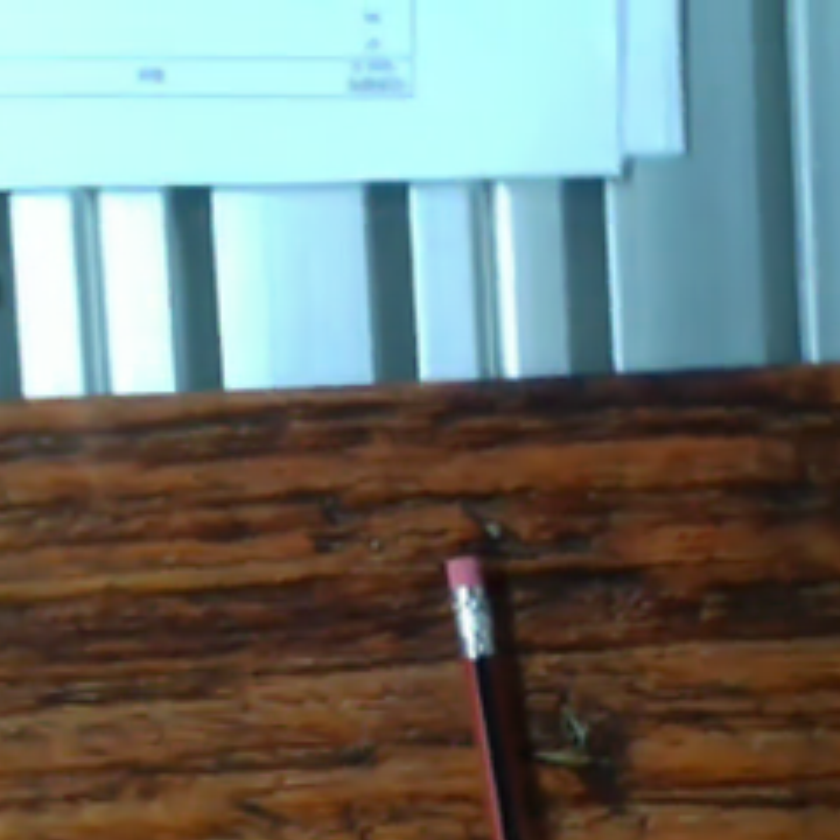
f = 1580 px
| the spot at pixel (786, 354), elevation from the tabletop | 0.000 metres |
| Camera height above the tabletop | 0.319 metres |
